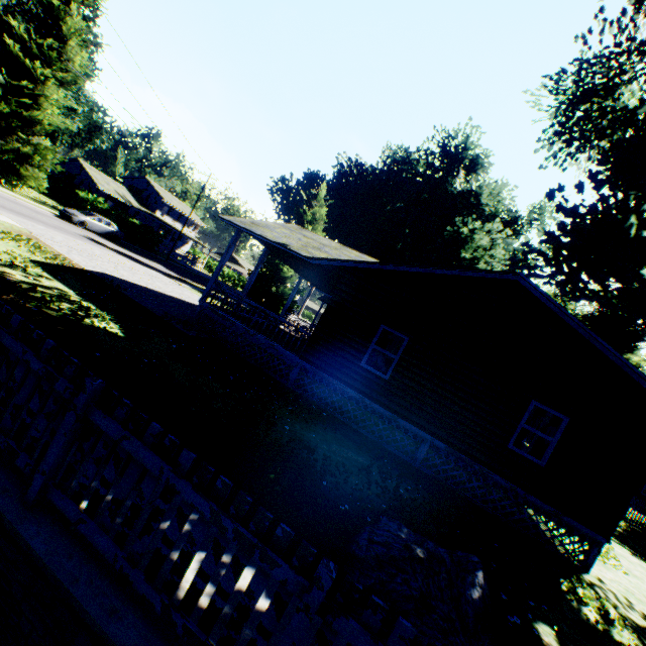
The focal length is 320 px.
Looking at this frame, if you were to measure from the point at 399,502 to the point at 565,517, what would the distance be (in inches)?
222

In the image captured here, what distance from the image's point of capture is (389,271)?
1131cm

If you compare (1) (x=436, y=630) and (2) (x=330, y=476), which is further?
(2) (x=330, y=476)

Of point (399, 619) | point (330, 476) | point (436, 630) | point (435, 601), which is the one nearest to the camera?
point (399, 619)

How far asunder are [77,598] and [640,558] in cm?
2122

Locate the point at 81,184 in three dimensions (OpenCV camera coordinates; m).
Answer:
(-34.22, -19.64, 45.72)

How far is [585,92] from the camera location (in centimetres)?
1367

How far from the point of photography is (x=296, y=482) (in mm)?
5805

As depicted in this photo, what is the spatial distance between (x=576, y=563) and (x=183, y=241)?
6670 centimetres

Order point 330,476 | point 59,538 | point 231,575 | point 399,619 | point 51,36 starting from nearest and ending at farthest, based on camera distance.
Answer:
point 399,619
point 231,575
point 59,538
point 330,476
point 51,36

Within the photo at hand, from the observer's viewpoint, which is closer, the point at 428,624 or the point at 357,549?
the point at 428,624

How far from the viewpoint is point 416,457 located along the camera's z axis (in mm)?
10273

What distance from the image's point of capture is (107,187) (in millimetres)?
46219

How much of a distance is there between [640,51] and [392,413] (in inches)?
596

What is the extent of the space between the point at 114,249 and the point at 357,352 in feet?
73.8

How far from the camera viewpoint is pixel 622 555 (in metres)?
12.9

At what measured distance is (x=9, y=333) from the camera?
3.35 meters

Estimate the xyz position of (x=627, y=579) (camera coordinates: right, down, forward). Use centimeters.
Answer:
(955, 806, 1014)

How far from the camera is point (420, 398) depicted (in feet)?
34.4

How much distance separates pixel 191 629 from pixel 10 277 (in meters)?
9.76

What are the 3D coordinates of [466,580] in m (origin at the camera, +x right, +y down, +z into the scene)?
(2.30, 4.13, 5.17)

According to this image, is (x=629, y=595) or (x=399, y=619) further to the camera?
(x=629, y=595)

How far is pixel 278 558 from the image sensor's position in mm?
2293
